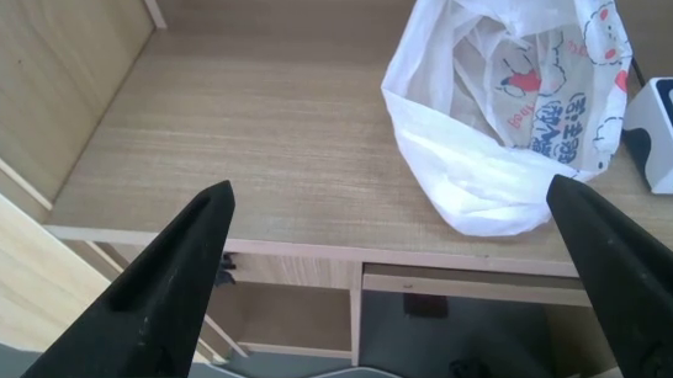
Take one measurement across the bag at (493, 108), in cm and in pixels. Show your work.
Physical span ≈ 22.7 cm
Edge pixels: (388, 108), (624, 108)
Span in pixels = 624 - 388 = 236 px
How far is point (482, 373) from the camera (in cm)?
97.9
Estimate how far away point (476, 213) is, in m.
0.37
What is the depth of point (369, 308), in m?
1.06
